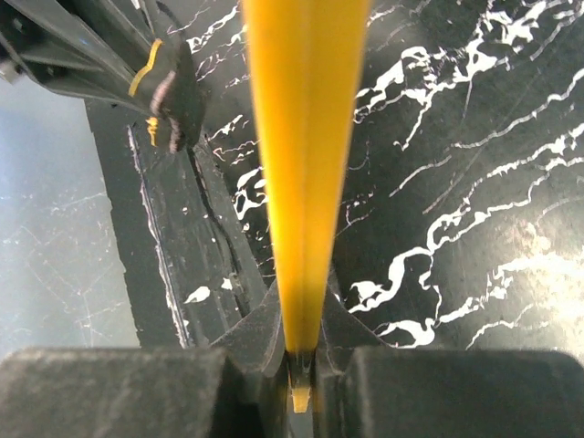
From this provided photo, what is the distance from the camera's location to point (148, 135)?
462 mm

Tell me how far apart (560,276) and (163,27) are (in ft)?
1.625

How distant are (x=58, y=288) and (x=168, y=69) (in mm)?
383

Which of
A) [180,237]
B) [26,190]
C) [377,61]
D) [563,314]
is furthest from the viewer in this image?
[26,190]

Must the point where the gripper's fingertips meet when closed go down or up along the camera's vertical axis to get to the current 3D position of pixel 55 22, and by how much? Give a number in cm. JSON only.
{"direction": "up", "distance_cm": 11.5}

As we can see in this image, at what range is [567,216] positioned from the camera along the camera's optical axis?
0.249 meters

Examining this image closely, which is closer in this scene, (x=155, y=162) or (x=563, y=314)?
(x=563, y=314)

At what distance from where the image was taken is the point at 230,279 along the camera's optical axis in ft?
1.201

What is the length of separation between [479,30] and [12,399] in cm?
36.1

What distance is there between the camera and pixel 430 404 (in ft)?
0.098

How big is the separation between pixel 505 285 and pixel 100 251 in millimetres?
410

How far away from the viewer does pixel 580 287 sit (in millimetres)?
237

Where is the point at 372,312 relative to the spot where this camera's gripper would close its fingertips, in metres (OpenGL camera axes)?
(0.057, -0.050, -0.146)

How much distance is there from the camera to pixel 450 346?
0.868 feet

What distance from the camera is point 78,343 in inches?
17.26

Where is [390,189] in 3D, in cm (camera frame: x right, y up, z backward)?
(7.8, 2.3, -31.1)

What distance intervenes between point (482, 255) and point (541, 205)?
0.166ft

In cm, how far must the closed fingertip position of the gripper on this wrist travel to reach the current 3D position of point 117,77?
15.0

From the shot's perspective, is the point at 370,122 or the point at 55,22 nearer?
the point at 55,22

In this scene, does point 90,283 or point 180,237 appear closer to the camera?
point 180,237

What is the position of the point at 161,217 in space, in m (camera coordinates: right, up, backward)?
(-0.137, 0.001, -0.422)

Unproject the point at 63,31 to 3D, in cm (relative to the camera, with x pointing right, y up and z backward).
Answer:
(-11.1, 9.1, -19.5)

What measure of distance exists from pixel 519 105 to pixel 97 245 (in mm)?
443

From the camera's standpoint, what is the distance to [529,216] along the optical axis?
26.0cm

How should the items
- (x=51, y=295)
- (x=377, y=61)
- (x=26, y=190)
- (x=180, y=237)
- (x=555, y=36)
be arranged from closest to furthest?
(x=555, y=36) → (x=377, y=61) → (x=180, y=237) → (x=51, y=295) → (x=26, y=190)

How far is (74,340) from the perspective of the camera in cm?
44.2

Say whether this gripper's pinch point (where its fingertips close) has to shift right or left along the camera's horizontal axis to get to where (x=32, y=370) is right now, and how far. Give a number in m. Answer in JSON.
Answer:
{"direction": "left", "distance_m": 0.025}
